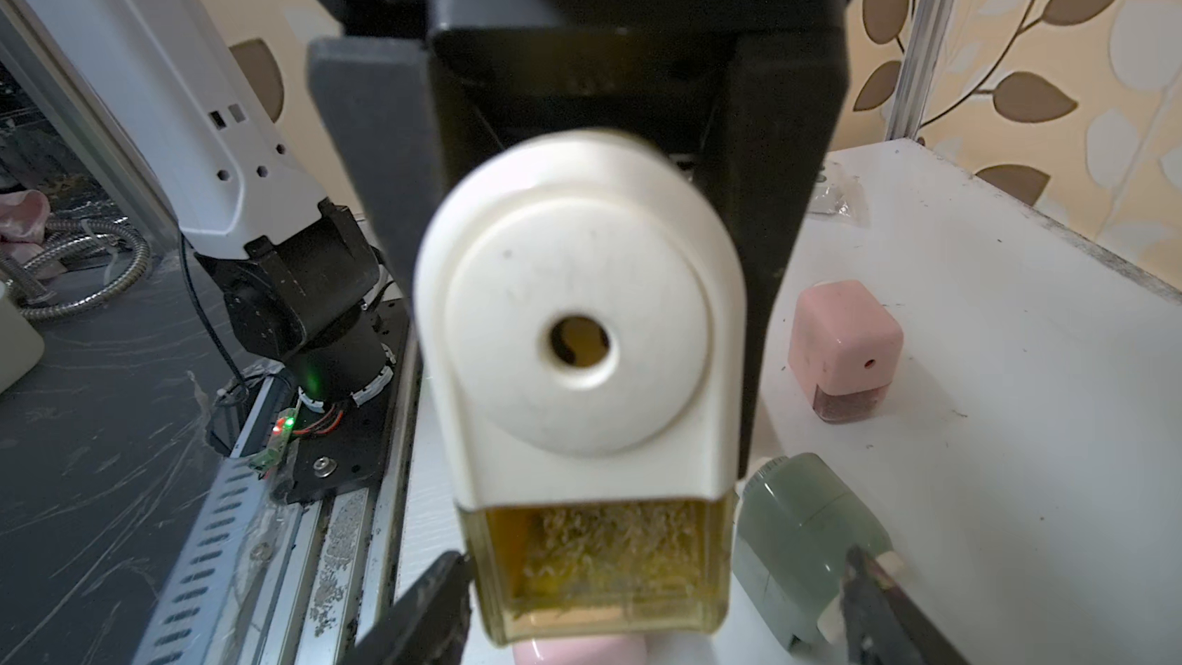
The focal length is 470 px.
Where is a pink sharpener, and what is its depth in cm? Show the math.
Location: (847, 345)
Edges: (836, 422), (855, 281)
Size in the image = sqrt((855 - 836)^2 + (422 - 281)^2) = 142 px
Real size: about 10.0 cm
Depth = focal length * real size / size in the image = 470 * 10.0 / 142 = 33.1 cm
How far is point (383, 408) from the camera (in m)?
0.375
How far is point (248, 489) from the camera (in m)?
0.338
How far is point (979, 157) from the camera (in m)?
0.638
